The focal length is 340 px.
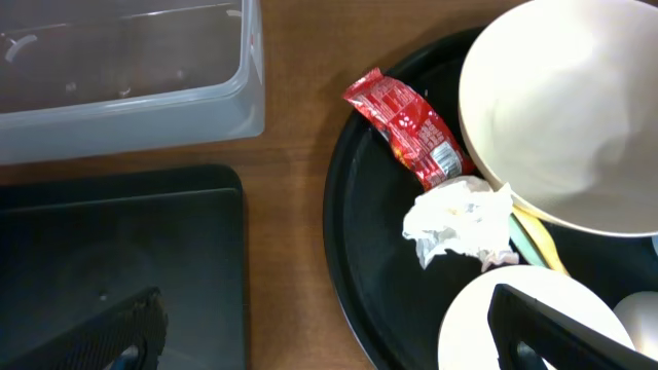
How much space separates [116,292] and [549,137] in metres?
0.40

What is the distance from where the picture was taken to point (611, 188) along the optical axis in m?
0.27

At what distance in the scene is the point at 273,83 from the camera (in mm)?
332

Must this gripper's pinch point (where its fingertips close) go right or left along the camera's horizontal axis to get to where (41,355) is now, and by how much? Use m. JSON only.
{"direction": "left", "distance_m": 0.051}

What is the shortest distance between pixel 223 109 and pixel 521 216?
0.25 metres

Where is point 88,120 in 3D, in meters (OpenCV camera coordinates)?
(-0.171, -0.046, 0.234)

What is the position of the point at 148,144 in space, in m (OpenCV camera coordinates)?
(-0.164, -0.037, 0.300)

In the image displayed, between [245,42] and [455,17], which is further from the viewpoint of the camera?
[455,17]

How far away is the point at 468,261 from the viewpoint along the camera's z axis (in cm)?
26.8

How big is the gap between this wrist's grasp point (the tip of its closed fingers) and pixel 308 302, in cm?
18.4

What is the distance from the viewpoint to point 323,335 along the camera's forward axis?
0.26m

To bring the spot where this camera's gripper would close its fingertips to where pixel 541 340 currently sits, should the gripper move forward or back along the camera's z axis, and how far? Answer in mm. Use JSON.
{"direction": "back", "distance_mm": 23}

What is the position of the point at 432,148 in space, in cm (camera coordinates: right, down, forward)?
(8.2, -3.0, 26.9)

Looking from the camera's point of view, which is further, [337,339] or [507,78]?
[507,78]

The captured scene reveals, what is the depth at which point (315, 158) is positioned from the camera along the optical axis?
30.5 cm

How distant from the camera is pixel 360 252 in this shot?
27.4 cm

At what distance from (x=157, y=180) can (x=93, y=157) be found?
74 millimetres

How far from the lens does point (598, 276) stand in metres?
0.26

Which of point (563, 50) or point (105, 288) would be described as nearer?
point (105, 288)

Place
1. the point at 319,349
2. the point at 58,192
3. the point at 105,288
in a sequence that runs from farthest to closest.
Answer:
1. the point at 58,192
2. the point at 105,288
3. the point at 319,349

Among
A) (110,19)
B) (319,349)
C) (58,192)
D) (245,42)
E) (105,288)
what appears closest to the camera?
(245,42)

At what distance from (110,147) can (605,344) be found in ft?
1.14

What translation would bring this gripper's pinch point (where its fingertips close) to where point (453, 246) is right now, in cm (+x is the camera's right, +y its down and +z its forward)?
(9.3, 1.1, 15.2)

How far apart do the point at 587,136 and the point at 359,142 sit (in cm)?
20.1

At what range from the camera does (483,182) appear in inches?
9.98

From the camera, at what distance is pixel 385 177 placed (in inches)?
11.47

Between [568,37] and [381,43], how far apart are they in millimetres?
167
